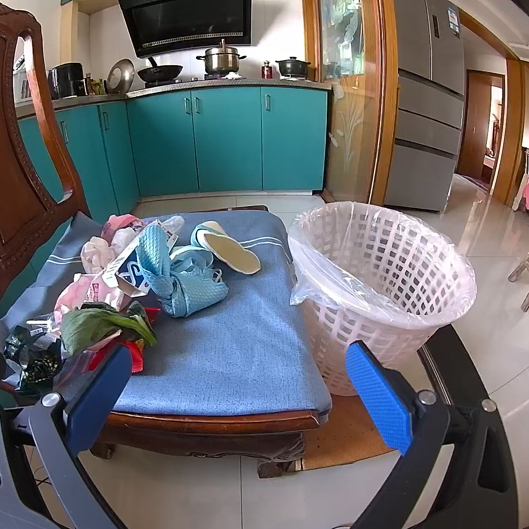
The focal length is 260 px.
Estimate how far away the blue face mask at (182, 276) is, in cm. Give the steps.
Physical size ≈ 10.5 cm
Opposite edges: (158, 225), (198, 310)
Size in pixels = √((198 − 158)² + (310 − 225)²) = 94 px
Depth = focal length × physical size ÷ size in pixels = 260 × 10.5 ÷ 94 = 29.0 cm
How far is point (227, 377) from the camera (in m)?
0.22
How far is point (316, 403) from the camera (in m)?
0.20
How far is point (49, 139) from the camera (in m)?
0.36
